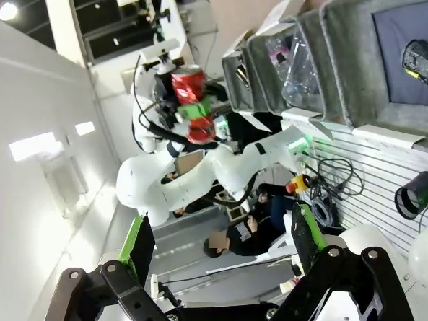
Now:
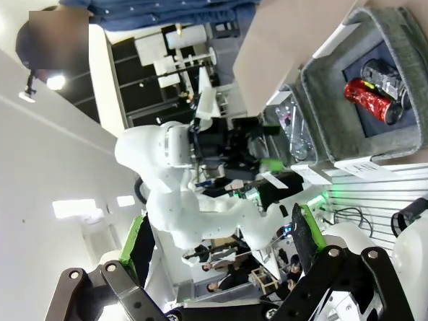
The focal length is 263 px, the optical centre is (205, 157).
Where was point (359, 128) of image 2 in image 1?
[384, 89]
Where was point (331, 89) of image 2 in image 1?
[353, 33]
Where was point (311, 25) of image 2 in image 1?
out of view
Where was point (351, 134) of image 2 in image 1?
[372, 93]
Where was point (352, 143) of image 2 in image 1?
[371, 105]
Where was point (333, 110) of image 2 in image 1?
[353, 60]
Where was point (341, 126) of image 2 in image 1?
[360, 82]
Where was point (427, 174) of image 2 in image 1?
out of view
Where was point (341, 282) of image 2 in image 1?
on the gripper
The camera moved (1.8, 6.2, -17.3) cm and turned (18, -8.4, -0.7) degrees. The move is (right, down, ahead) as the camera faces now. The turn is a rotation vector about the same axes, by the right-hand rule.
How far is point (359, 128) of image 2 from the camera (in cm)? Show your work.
In image 1: (384, 89)
Lens distortion: too large to triangulate
Depth by eye: about 50.7 cm
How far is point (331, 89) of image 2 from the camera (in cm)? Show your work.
In image 1: (353, 33)
Lens distortion: too large to triangulate
Depth by eye: about 53.4 cm
